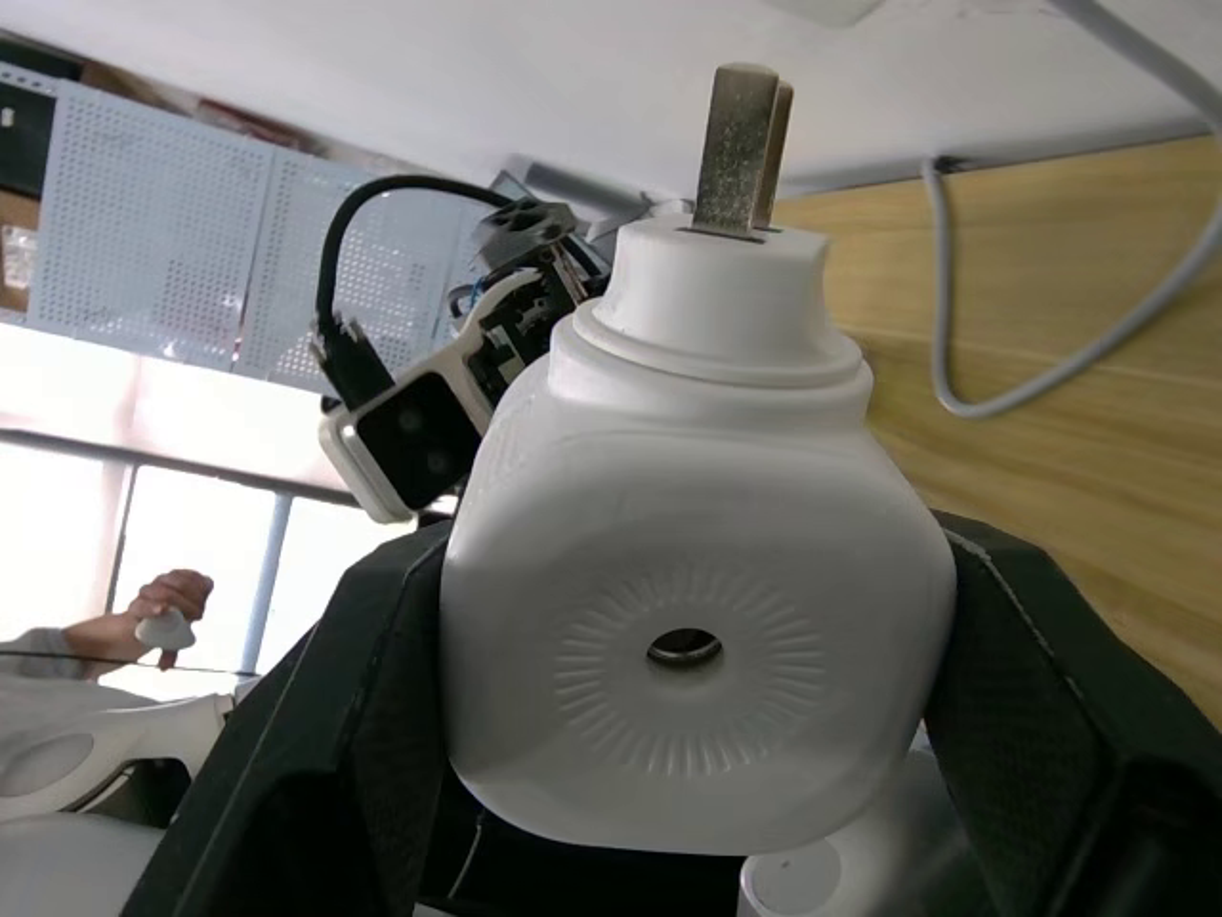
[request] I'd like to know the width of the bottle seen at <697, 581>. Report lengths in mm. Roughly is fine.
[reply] Looks like 52 mm.
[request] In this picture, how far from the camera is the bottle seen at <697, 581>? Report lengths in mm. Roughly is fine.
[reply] I'd say 77 mm.
